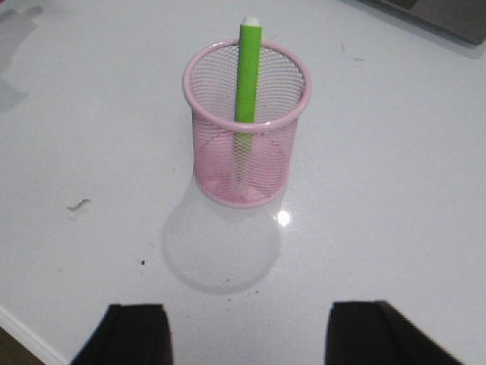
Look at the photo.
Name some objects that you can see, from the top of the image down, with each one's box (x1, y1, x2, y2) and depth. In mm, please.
green marker: [234, 17, 262, 163], 344 mm
pink mesh pen holder: [183, 40, 310, 208], 361 mm

